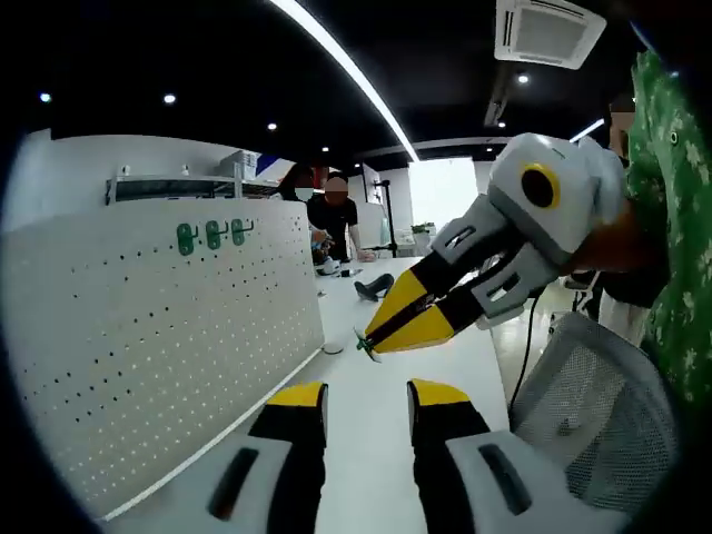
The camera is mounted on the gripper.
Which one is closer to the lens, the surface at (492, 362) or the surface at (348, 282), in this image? surface at (492, 362)
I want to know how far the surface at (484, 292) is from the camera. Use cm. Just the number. 12.7
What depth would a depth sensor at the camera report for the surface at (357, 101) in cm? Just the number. 286.8
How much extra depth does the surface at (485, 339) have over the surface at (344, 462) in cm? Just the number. 27.6
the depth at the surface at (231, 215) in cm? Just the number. 33.3
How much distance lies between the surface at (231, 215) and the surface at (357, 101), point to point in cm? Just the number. 355.4
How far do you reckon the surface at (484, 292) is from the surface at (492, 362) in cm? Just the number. 39.7
